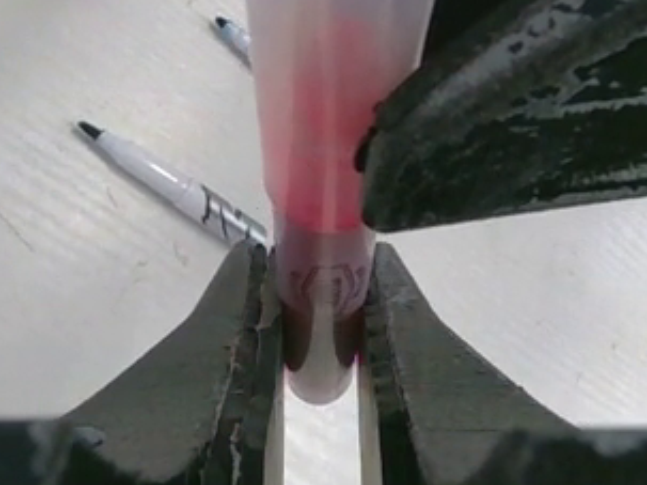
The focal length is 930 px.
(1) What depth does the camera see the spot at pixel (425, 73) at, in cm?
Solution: 6.9 centimetres.
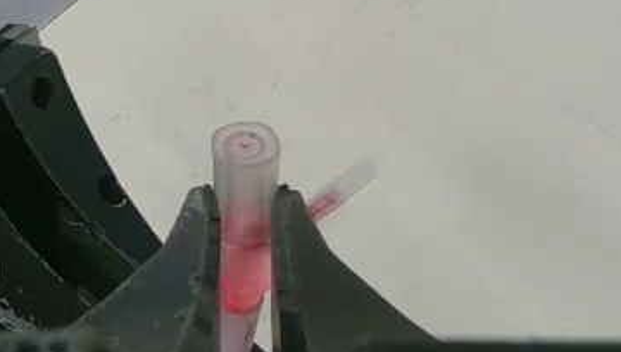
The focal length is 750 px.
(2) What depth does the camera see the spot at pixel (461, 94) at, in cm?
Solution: 46.9 centimetres.
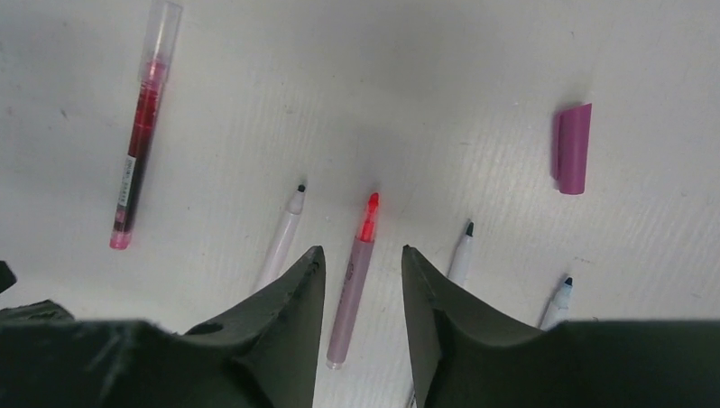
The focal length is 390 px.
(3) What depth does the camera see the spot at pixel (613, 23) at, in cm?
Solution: 17.3 centimetres.
